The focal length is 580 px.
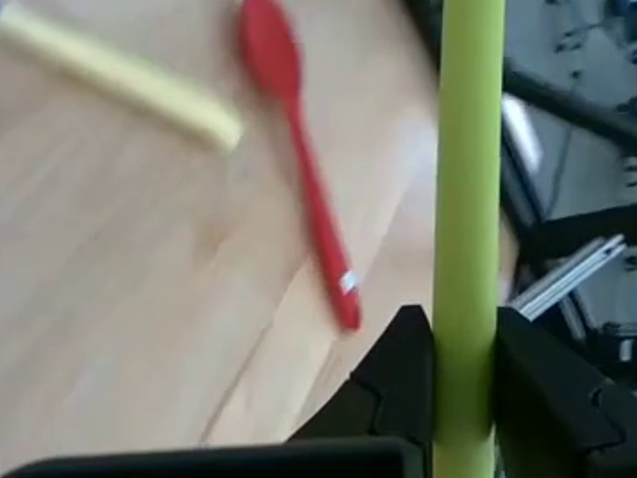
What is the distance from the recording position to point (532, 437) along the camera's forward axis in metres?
0.076

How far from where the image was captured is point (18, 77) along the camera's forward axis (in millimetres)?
226

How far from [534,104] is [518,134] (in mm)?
130

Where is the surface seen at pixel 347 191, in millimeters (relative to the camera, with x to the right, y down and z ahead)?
(19, -30, 370)

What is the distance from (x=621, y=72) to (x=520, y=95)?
4.238 m

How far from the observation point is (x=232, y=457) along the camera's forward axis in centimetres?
3.8

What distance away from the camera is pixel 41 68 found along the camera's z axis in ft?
0.767

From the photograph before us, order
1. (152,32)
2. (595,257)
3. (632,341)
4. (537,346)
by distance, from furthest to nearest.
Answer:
(632,341)
(595,257)
(152,32)
(537,346)

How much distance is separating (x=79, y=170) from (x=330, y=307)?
0.158 meters

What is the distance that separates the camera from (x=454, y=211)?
9.7cm

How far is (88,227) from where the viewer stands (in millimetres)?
237

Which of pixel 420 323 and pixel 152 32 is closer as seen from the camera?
pixel 420 323

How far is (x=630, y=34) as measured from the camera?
12.683 feet

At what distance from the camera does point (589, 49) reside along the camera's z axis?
13.033 ft

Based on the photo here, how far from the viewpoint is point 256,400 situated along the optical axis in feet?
0.937

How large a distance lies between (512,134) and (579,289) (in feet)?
0.749

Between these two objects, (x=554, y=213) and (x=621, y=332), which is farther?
(x=621, y=332)

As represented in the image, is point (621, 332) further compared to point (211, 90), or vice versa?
point (621, 332)

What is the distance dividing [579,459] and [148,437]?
8.30 inches

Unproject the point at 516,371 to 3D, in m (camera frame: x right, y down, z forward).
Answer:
(0.029, 0.019, 0.081)

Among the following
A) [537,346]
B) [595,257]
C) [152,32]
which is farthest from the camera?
[595,257]

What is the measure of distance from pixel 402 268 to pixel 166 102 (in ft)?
0.674

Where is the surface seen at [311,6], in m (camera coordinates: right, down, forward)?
(-0.004, -0.150, 0.373)
